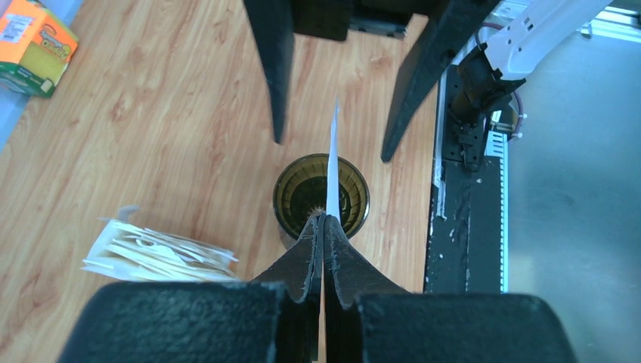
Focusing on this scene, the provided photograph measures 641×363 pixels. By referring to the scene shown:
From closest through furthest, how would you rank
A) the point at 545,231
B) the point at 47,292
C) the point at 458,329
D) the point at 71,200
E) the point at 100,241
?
the point at 458,329 → the point at 100,241 → the point at 47,292 → the point at 71,200 → the point at 545,231

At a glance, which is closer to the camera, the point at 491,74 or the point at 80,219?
the point at 491,74

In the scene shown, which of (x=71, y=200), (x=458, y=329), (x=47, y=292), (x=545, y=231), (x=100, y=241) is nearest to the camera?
(x=458, y=329)

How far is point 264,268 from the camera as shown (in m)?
0.495

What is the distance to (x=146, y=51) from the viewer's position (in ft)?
1.978

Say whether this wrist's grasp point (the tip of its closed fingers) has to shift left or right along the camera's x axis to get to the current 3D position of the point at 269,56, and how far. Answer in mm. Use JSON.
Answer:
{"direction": "left", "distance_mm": 30}

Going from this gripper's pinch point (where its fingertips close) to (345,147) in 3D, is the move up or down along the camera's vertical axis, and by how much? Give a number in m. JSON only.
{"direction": "up", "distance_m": 0.081}

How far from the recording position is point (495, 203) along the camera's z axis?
0.548 meters

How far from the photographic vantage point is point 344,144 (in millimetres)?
569

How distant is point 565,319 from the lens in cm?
49.8

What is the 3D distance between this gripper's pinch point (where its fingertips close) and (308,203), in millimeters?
272

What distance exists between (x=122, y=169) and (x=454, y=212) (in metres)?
0.549

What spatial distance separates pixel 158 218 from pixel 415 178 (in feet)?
1.385

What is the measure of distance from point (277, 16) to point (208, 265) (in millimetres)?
330

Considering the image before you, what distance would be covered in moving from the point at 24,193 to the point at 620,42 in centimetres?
115.2

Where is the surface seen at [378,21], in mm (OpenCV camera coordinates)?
(32, -100, 200)

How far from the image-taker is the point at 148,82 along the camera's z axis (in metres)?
0.582

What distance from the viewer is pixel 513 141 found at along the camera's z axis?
59.0 centimetres

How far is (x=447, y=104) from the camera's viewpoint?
23.71 inches

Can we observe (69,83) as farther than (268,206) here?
Yes

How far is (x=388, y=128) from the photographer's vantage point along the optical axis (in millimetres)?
214

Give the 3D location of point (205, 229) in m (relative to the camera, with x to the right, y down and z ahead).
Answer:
(-0.189, 0.070, 0.508)

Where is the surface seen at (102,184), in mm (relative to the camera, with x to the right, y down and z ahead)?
(-359, 1, 519)

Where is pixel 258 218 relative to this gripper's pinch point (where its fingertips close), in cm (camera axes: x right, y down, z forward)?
(-10.6, 3.7, 36.9)

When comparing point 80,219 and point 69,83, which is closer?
point 80,219

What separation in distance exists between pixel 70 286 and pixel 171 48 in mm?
434

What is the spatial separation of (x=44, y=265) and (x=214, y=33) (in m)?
0.478
